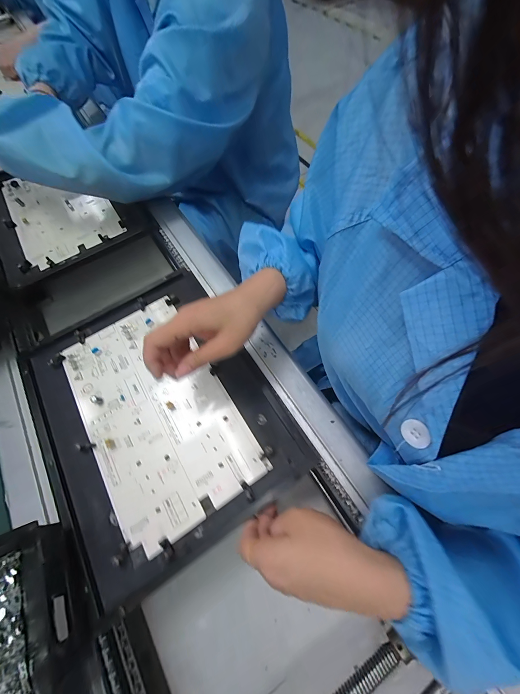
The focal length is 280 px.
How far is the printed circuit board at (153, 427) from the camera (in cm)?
37.1
